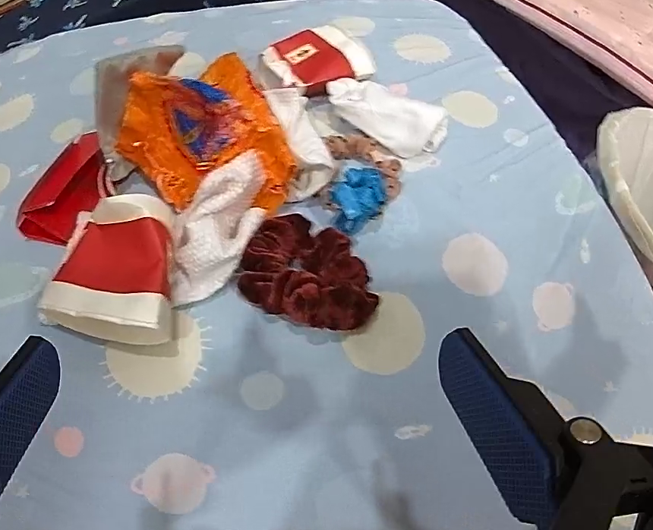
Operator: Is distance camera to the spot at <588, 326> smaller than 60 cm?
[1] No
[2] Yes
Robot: 2
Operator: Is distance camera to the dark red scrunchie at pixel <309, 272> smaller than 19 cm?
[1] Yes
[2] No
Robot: 2
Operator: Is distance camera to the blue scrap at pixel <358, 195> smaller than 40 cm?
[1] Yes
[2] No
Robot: 1
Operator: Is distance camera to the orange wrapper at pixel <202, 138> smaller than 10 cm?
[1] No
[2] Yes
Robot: 1
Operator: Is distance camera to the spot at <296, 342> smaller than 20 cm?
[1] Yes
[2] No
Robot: 2
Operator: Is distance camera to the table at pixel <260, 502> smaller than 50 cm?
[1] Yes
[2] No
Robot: 1
